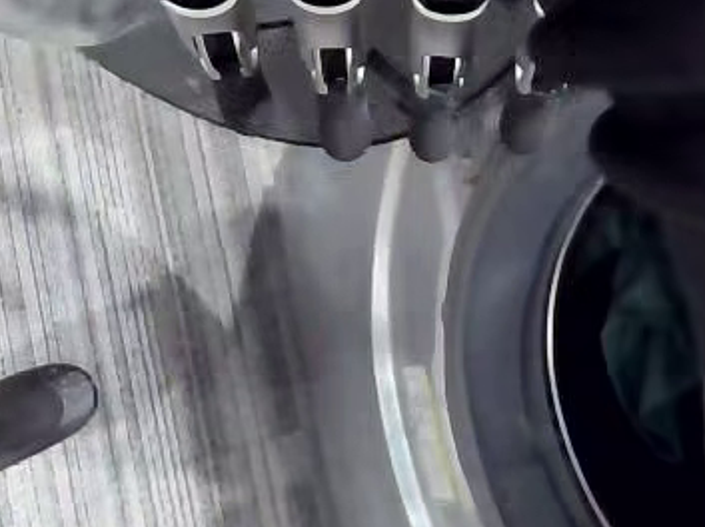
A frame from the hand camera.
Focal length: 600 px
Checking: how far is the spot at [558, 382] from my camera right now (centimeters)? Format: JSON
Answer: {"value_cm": 35.1}
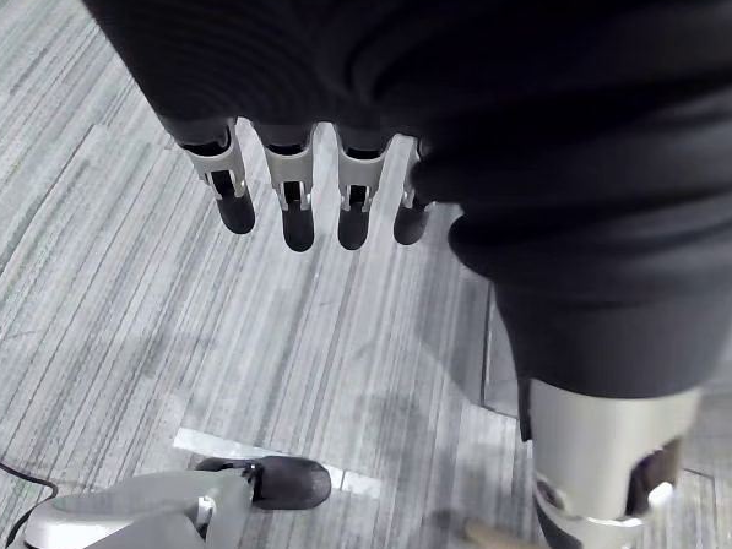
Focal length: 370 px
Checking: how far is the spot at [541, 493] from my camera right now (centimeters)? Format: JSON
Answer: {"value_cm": 7.9}
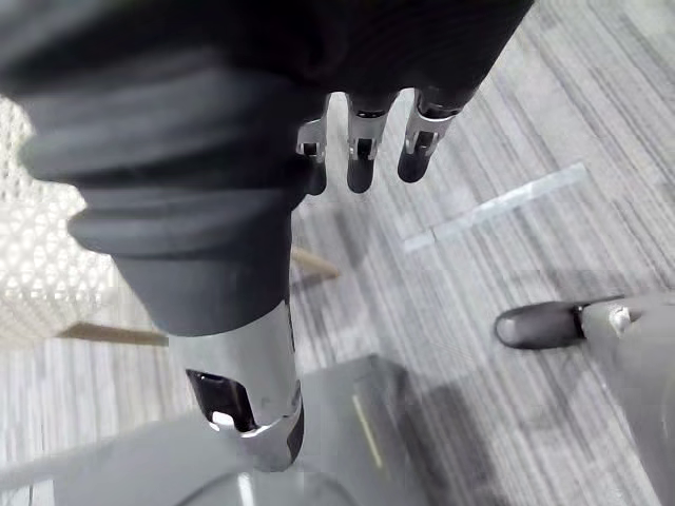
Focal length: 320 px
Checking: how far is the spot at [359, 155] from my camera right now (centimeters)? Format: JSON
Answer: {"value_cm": 15.6}
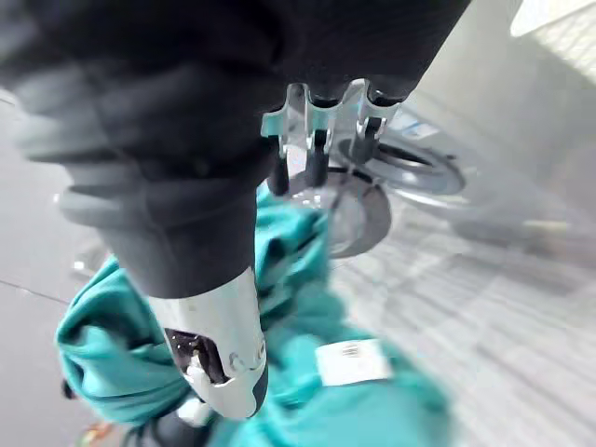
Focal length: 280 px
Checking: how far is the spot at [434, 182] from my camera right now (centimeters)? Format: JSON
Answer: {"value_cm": 59.3}
